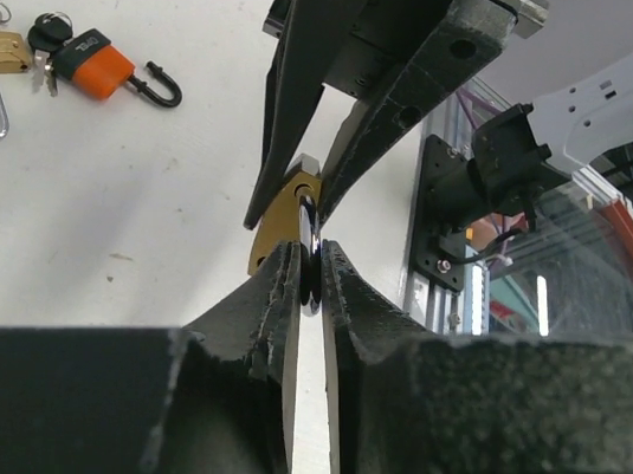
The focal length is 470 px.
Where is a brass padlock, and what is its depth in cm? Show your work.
Position in the image: (0, 51)
Edge pixels: (1, 31), (1, 72)
Size in pixels = 72 − 31 = 41 px
Real size ≈ 2.9 cm
Depth = focal length × real size ÷ size in pixels = 470 × 2.9 ÷ 41 = 33.2 cm
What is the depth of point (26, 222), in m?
0.286
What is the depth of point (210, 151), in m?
0.387
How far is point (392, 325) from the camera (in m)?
0.080
